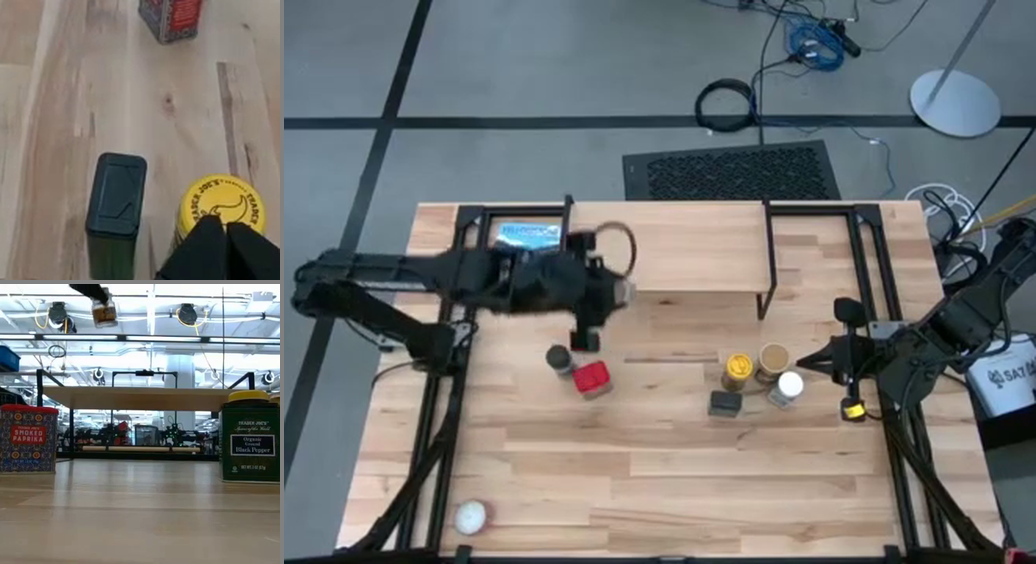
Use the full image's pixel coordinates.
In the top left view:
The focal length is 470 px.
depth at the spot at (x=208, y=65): 472 mm
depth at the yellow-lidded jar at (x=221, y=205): 254 mm
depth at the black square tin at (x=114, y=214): 278 mm
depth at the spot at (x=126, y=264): 308 mm
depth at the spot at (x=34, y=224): 360 mm
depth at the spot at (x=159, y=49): 480 mm
